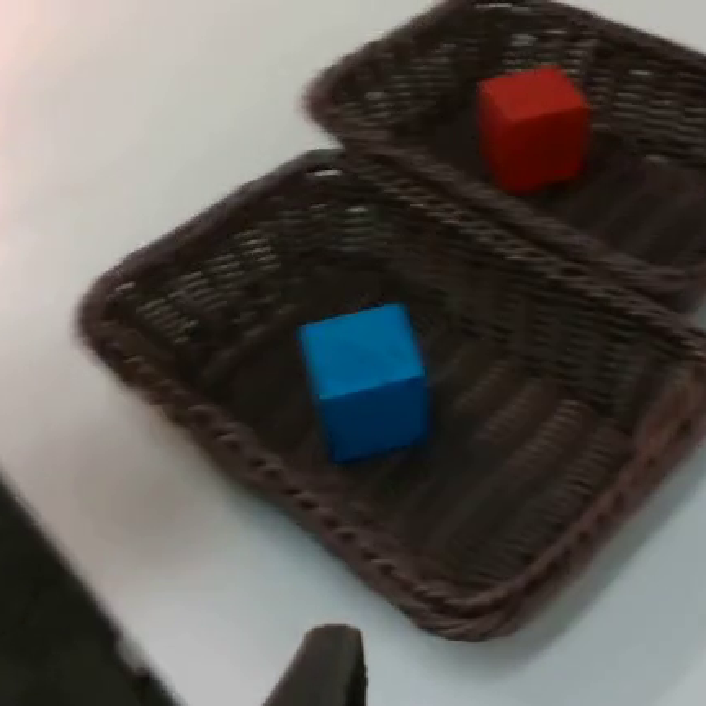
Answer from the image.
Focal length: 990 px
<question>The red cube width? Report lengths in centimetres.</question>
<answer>6.8</answer>
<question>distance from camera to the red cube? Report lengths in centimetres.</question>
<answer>57.0</answer>
